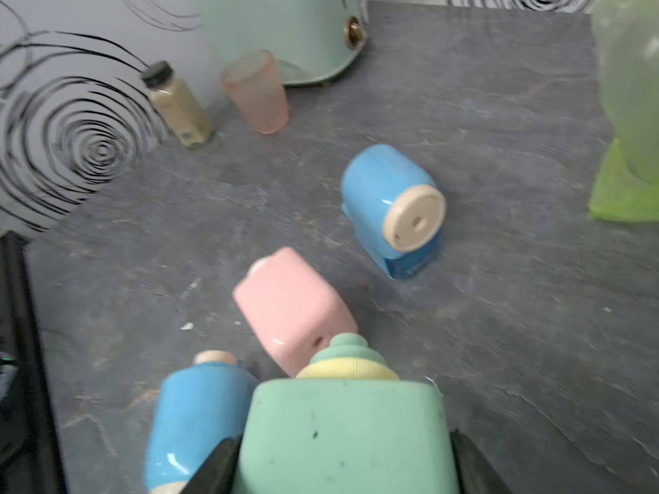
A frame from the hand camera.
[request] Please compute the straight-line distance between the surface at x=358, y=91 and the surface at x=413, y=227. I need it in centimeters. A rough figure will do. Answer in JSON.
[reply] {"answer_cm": 31}
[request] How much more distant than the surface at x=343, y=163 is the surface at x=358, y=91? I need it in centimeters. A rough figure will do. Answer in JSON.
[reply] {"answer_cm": 8}
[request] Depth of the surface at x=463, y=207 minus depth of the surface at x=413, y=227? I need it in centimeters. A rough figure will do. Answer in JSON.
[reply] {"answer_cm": 7}
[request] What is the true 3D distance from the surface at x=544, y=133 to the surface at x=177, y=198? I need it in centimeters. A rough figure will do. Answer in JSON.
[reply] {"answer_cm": 44}
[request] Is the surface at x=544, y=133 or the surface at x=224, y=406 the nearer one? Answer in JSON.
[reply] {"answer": "surface at x=224, y=406"}
